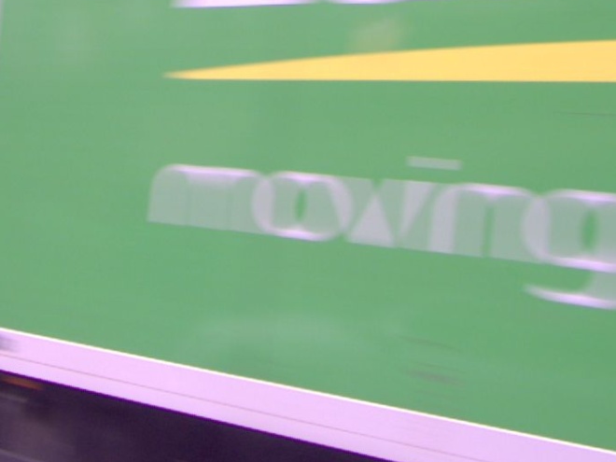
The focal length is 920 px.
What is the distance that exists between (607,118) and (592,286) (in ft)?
1.54

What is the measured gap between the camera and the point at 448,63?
3.02 metres

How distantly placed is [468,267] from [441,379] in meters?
0.34

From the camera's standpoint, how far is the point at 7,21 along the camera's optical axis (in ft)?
12.2

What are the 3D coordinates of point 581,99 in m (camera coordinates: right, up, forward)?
(0.78, 0.37, 2.86)

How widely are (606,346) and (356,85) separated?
108 cm

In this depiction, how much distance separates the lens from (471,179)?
2961mm

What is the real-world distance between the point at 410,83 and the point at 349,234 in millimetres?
506

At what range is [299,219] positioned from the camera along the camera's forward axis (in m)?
3.15

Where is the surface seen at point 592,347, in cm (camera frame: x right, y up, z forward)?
(79, -32, 280)

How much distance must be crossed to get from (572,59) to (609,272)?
0.61 m

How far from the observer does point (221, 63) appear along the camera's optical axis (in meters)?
3.30

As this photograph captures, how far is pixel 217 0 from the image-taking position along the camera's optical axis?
3.31 meters

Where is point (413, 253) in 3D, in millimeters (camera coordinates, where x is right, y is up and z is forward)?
(314, -67, 2996)

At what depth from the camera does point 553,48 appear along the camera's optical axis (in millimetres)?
2870

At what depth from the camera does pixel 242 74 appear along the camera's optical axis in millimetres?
3264

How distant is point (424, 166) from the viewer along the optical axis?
3008 mm

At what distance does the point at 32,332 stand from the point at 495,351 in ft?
5.84
